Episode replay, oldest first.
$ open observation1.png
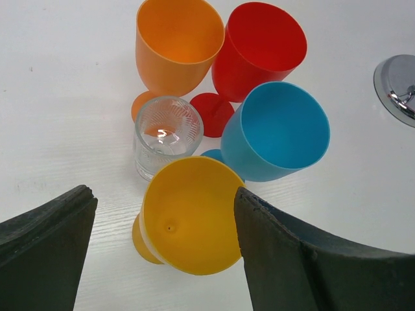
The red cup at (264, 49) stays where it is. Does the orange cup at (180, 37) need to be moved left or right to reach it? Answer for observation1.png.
Right.
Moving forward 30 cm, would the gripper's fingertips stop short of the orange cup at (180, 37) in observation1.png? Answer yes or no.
No.
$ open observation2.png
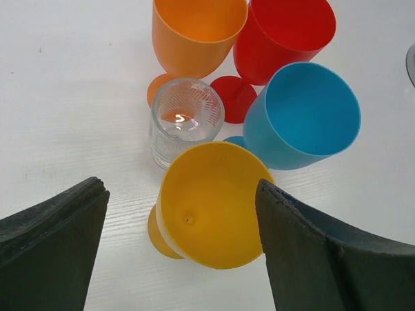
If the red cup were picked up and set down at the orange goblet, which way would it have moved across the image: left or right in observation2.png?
Left.
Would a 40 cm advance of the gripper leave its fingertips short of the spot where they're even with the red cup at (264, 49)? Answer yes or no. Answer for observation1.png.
No.
